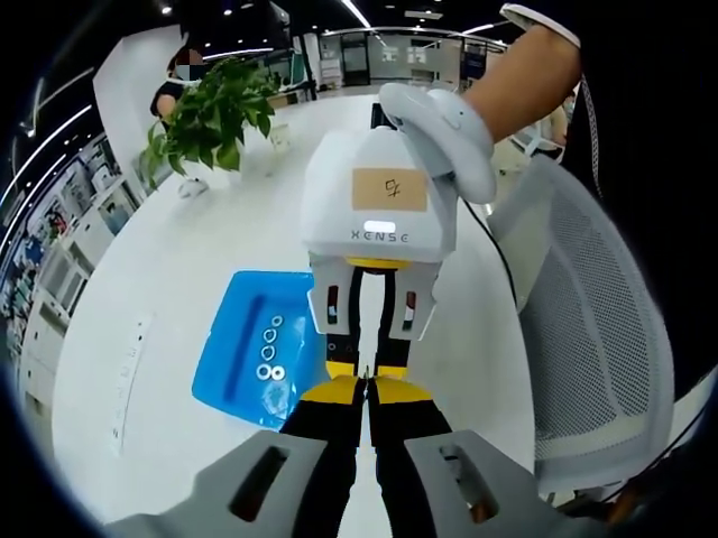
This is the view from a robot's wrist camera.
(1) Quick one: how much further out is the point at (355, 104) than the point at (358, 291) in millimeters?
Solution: 910 mm.
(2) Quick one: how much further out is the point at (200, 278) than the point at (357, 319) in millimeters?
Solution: 179 mm.
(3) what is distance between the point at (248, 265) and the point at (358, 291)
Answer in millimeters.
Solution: I'd say 266 mm.
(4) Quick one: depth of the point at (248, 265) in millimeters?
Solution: Somewhere near 352 mm.
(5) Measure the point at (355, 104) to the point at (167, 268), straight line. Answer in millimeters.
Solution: ~1200 mm
